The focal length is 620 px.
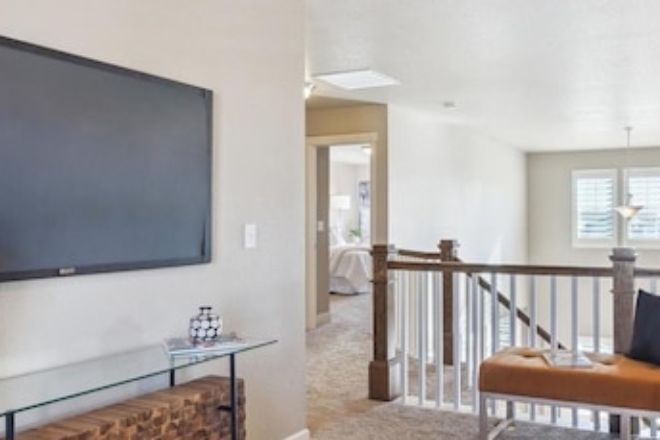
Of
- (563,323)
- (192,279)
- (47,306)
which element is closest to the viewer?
(47,306)

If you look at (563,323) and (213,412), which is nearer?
(213,412)

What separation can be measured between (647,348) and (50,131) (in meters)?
2.89

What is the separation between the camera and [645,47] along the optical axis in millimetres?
4062

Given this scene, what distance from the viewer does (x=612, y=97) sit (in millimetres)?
5723

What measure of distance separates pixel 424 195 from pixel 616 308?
12.4ft

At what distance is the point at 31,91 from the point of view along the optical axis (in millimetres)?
2277

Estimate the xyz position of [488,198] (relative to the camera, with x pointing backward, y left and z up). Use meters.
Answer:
(-8.94, -2.34, 0.31)

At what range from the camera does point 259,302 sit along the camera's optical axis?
127 inches

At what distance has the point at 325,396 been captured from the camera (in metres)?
4.61

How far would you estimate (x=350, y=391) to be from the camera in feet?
15.5

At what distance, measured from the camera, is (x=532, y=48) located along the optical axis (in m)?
4.27

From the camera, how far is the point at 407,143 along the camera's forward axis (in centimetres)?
680

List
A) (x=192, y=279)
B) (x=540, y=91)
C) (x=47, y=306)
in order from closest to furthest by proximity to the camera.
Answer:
(x=47, y=306)
(x=192, y=279)
(x=540, y=91)

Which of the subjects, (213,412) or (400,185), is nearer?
(213,412)

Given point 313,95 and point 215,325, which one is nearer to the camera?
point 215,325

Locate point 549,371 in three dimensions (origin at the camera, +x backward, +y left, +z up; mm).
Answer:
(-3116, -1143, -792)

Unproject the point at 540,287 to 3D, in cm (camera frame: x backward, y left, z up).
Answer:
(-1022, -358, -115)

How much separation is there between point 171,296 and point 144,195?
455mm

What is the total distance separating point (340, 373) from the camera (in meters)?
5.30

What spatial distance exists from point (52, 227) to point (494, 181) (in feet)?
25.1

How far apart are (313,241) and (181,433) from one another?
4.93 meters

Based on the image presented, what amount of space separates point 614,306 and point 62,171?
2.92 meters
